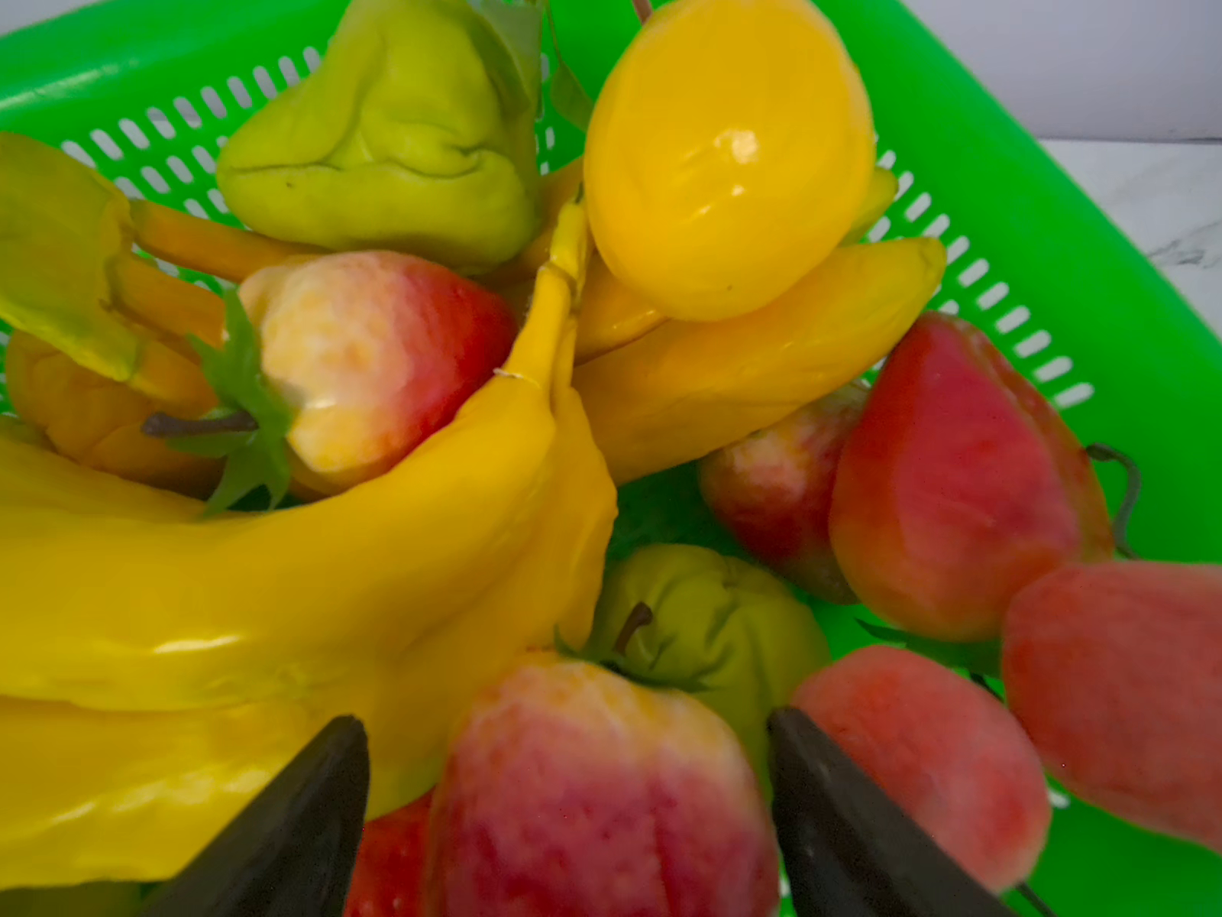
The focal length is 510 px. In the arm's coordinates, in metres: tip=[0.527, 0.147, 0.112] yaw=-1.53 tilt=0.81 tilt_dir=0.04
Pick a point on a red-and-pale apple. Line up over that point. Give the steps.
Red-and-pale apple: pixel (589, 762)
Spot straight below the gripper: (555, 737)
Error right in the image ~ 0.005 m
Error up in the image ~ 0.000 m
Image right, in the arm's axes = (cos(yaw), sin(yaw)) = (cos(-1.53), sin(-1.53)) = (0.041, -0.999)
Image up, in the arm's axes = (-sin(yaw), cos(yaw)) = (0.999, 0.041)
Move = error right * image right + error up * image up = 0.005 * (0.041, -0.999) + 0.000 * (0.999, 0.041) = (0.000, -0.005) m
Goal = tip + move = (0.527, 0.147) + (0.000, -0.005) = (0.527, 0.142) m
Length of the move = sqrt(0.000**2 + (-0.005)**2) = 0.005 m
Already lined up (within 0.02 m)? 0.005 < 0.02, so yes
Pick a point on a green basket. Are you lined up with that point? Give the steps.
Green basket: pixel (1105, 238)
Spot straight below the gripper: (555, 737)
Error right in the image ~ 0.126 m
Error up in the image ~ 0.095 m
Image right, in the arm's axes = (cos(yaw), sin(yaw)) = (cos(-1.53), sin(-1.53)) = (0.041, -0.999)
Image up, in the arm's axes = (-sin(yaw), cos(yaw)) = (0.999, 0.041)
Move = error right * image right + error up * image up = 0.126 * (0.041, -0.999) + 0.095 * (0.999, 0.041) = (0.100, -0.122) m
Goal = tip + move = (0.527, 0.147) + (0.100, -0.122) = (0.627, 0.025) m
Length of the move = sqrt(0.100**2 + (-0.122)**2) = 0.158 m
Lined up (within 0.02 m)? 0.158 >= 0.02, so no
